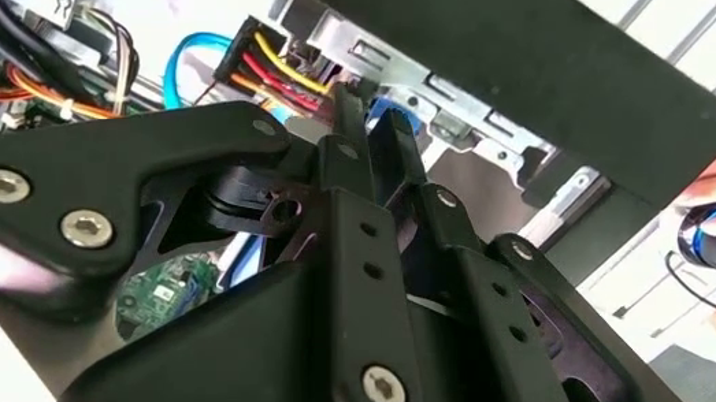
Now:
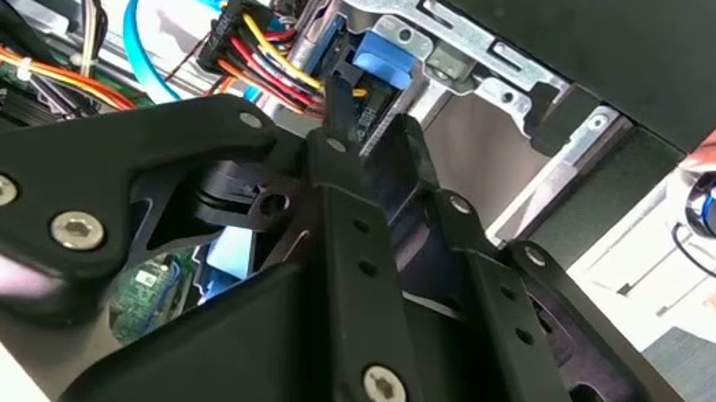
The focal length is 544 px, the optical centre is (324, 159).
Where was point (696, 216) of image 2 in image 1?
[687, 246]
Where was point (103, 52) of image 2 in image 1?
[134, 86]
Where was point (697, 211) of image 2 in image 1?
[688, 240]
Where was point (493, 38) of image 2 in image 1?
[489, 109]
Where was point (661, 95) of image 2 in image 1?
[636, 160]
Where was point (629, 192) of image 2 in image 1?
[609, 241]
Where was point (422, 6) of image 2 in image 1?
[428, 81]
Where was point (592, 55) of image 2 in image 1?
[575, 126]
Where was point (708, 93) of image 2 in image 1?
[677, 160]
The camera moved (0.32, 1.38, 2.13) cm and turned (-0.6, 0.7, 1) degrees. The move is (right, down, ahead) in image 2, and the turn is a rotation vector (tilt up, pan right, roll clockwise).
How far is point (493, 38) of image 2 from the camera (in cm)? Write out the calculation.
Same point in image 1: (489, 109)
Lens distortion: small
With the camera's turn undone = (489, 109) rotated by (0.6, -0.7, -1) degrees = (481, 101)
Disparity in y = 101 - 38 = 63 px
Pixels from centre = 101 - 159 = -58 px
Depth = (focal length * move down - pixels from centre * move ahead) / disparity = (544 * 1.38 - (-58) * 2.13) / 63 = (750.72 - (-123.54)) / 63 = 874.26 / 63 = 13.9 cm
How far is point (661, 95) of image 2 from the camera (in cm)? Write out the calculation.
Same point in image 1: (636, 160)
Lens distortion: small
With the camera's turn undone = (636, 160) rotated by (0.6, -0.7, -1) degrees = (627, 149)
Disparity in y = 149 - 95 = 54 px
Pixels from centre = 149 - 159 = -10 px
Depth = (focal length * move down - pixels from centre * move ahead) / disparity = (544 * 1.38 - (-10) * 2.13) / 54 = (750.72 - (-21.3)) / 54 = 772.02 / 54 = 14.3 cm
